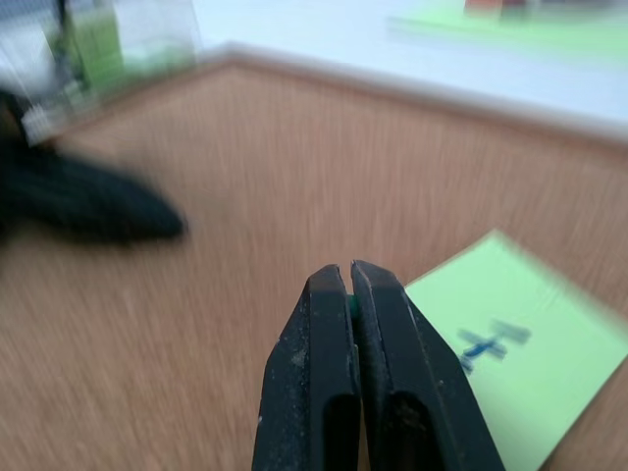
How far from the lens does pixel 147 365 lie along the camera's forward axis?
0.385 ft

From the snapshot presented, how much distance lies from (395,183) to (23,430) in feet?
0.51

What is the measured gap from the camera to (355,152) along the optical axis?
0.642 ft

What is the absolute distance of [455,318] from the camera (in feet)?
0.39

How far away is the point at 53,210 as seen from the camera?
0.14 meters

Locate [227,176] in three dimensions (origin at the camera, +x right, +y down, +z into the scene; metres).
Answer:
(-0.040, -0.030, 0.191)

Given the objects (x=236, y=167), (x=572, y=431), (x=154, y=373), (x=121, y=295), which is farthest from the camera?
(x=236, y=167)

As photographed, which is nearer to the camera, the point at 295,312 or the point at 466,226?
the point at 295,312

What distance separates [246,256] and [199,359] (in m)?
0.04

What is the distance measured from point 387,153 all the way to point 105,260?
0.14 m

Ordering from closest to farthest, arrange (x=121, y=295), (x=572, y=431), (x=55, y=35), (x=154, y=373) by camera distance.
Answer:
(x=572, y=431), (x=154, y=373), (x=121, y=295), (x=55, y=35)

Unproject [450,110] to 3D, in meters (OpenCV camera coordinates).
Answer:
(0.082, -0.072, 0.219)

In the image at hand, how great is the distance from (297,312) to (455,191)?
114 mm

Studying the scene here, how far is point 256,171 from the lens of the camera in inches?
7.55

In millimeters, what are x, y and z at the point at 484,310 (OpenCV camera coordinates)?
(55, 23, 119)

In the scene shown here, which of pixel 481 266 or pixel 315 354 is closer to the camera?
pixel 315 354

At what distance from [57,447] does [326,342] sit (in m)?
0.09

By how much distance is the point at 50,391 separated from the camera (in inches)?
4.48

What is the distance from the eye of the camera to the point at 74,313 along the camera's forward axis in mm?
135

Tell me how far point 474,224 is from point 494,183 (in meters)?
0.03

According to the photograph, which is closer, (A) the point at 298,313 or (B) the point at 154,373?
(A) the point at 298,313

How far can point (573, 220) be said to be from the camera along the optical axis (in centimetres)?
14.6

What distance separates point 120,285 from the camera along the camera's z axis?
0.471ft
